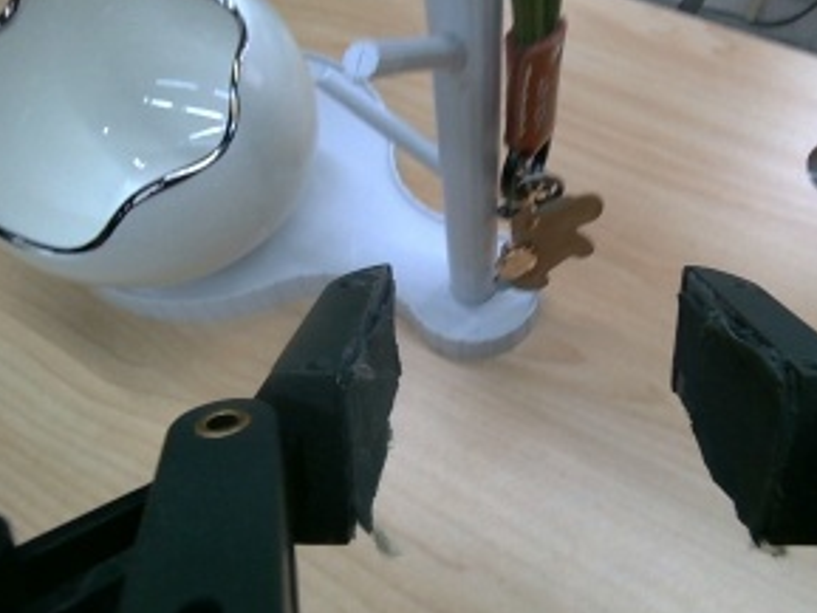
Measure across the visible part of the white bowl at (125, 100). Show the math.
Actual size ≈ 13.8 cm
Edges: (8, 4), (262, 242)
Apparent size = √((262 − 8)² + (242 − 4)²) = 348 px
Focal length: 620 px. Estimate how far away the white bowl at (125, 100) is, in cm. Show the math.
Depth = focal length × actual size / apparent size = 620 × 13.8 / 348 = 24.6 cm
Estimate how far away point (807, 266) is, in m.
0.280
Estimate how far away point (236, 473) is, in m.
0.061
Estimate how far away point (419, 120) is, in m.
0.333
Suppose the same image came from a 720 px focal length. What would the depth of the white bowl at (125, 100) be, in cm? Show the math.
Depth = focal length × actual size / apparent size = 720 × 13.8 / 348 = 28.6 cm
